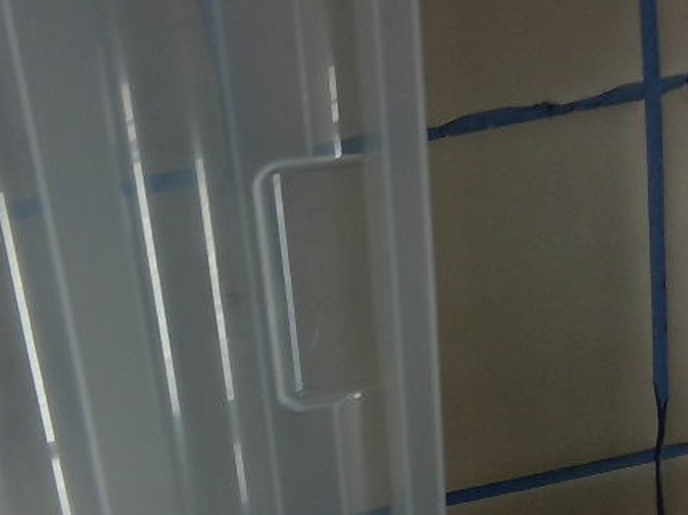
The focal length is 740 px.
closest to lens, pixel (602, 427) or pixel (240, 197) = pixel (240, 197)
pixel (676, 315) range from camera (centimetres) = 47.6
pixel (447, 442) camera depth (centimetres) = 46.3
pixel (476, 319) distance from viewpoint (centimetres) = 44.9
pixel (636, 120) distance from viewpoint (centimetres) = 43.9
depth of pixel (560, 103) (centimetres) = 42.9
